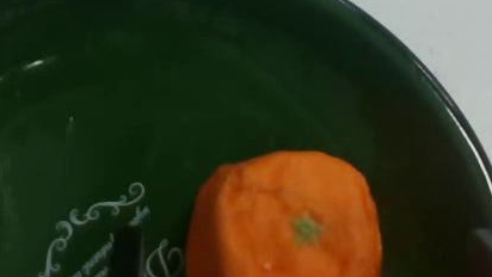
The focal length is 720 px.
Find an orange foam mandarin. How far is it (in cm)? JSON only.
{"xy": [286, 252], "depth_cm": 19.3}
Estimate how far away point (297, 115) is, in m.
0.253
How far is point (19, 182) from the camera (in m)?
0.247
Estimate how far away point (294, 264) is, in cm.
19.2
